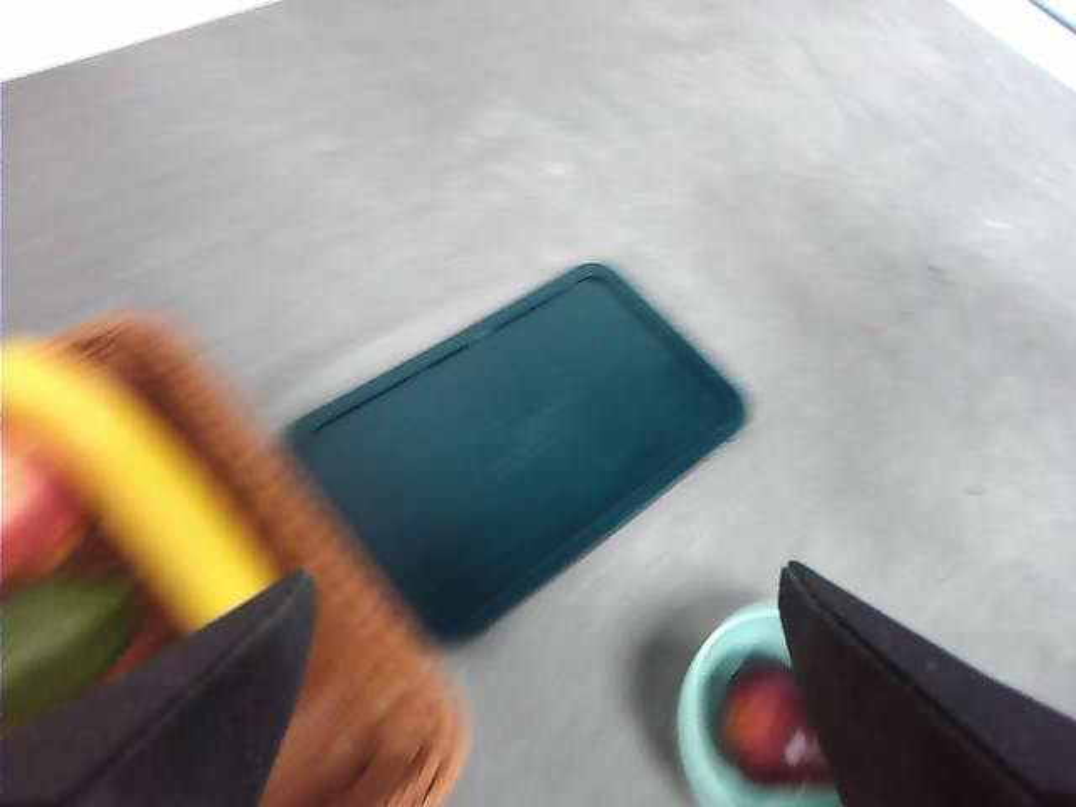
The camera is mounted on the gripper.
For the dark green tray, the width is 6.3 in.
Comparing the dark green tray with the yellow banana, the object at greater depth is the dark green tray.
